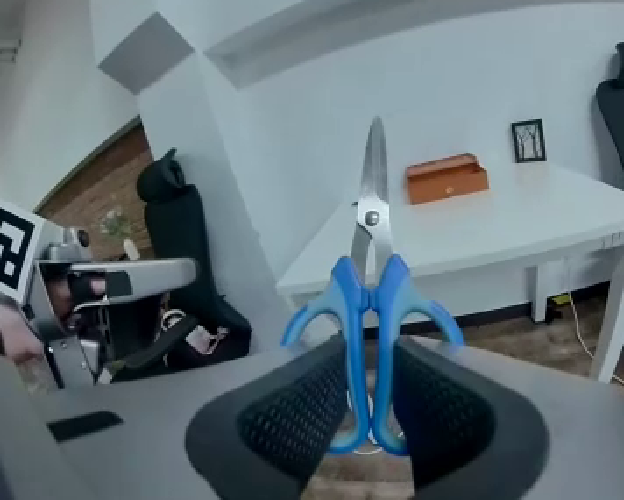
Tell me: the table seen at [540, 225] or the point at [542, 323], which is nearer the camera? the table seen at [540, 225]
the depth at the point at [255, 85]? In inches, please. 44.0 in
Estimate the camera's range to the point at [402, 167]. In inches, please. 42.4 in
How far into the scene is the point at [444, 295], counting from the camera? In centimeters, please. 132.0 cm
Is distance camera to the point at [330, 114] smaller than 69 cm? nope
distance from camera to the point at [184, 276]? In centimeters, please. 23.5 cm
